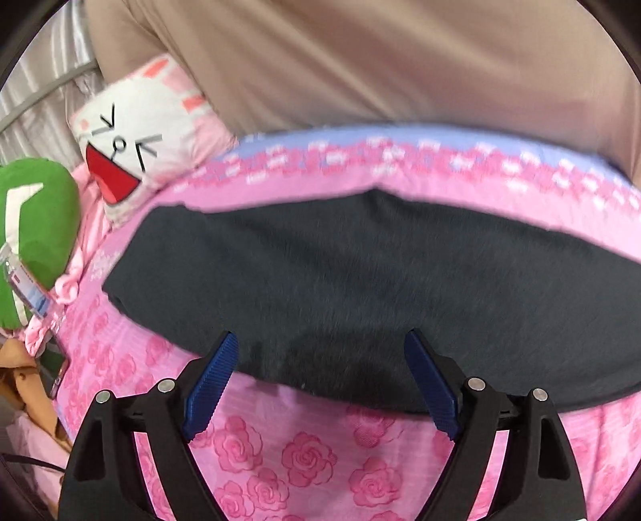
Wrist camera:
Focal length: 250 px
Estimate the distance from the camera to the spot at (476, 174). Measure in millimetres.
269 mm
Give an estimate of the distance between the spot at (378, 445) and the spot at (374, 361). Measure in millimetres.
53 mm
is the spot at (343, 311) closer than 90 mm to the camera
no
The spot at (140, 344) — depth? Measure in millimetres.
189 mm
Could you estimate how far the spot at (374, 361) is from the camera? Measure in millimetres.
142 mm
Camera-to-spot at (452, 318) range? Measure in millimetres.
149 mm
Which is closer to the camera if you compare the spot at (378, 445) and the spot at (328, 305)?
the spot at (378, 445)
